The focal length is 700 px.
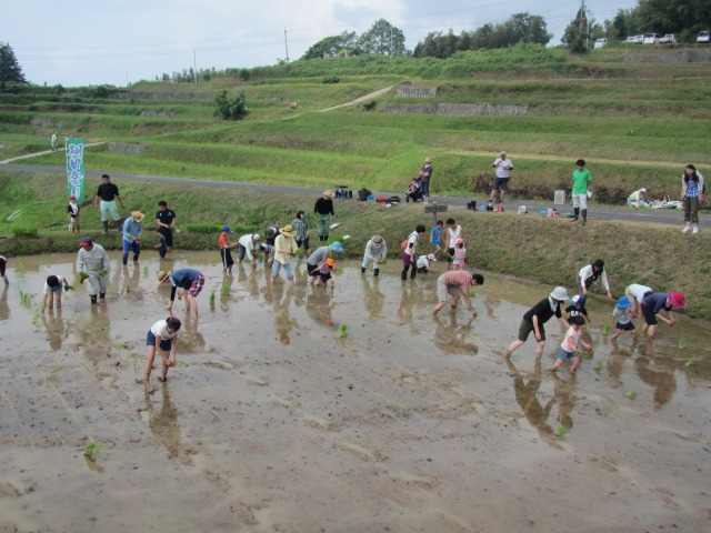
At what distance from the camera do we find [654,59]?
5331 centimetres

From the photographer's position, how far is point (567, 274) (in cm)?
1861

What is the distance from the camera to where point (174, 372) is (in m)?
12.0

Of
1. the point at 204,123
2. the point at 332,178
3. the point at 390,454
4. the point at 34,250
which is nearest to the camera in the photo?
the point at 390,454

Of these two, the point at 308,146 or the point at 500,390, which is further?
the point at 308,146

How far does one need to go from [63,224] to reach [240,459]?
2126 cm

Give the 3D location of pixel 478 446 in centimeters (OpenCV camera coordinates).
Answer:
(168, 246, 962)

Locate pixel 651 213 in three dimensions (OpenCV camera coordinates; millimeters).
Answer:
(9499, -1693, 22609)

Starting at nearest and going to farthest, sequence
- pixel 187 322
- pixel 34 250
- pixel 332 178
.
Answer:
1. pixel 187 322
2. pixel 34 250
3. pixel 332 178

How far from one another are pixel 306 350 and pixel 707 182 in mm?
19056

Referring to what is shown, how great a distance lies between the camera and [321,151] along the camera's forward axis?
40.7 meters

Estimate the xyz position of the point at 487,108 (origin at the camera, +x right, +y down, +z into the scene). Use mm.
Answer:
(8068, -9702, 43188)

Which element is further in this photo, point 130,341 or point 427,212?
point 427,212

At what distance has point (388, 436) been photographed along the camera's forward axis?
984 cm

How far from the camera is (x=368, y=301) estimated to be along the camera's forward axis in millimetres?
16844

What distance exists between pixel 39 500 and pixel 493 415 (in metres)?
6.26

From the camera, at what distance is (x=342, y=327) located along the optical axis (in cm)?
1419

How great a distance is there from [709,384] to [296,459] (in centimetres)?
730

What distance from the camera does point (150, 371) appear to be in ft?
37.8

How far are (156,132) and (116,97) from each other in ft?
75.5

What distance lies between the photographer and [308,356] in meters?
12.9

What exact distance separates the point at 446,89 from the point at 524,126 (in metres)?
12.7

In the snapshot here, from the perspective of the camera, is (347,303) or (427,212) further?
(427,212)
